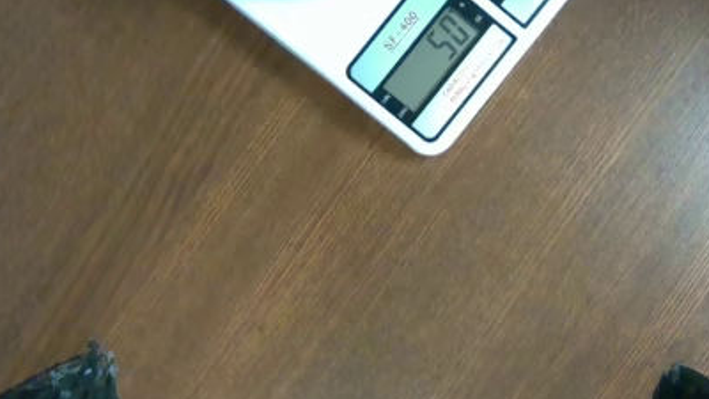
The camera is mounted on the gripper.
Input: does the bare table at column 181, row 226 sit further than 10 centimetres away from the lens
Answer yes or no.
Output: Yes
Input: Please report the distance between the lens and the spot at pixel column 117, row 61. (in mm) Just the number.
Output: 315
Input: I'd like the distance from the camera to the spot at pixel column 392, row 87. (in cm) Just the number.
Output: 27.9
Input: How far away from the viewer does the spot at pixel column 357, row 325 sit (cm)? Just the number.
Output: 29.6
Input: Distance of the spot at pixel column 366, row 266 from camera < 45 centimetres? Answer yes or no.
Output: Yes
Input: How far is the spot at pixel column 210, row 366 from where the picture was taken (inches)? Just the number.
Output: 12.0
